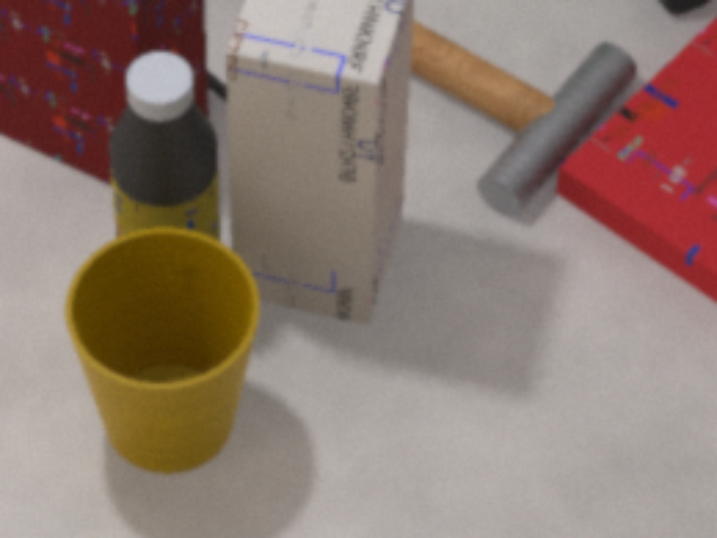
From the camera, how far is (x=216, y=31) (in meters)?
1.54

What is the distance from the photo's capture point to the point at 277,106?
1305mm

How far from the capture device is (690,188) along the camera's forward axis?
1.45 metres

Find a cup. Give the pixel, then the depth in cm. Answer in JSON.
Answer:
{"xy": [164, 335], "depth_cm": 139.5}

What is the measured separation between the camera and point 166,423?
132.7cm

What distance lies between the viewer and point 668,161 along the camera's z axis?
57.62 inches

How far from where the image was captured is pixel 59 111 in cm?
144.8

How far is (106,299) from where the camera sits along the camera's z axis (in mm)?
1357

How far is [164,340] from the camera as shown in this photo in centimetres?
139.7
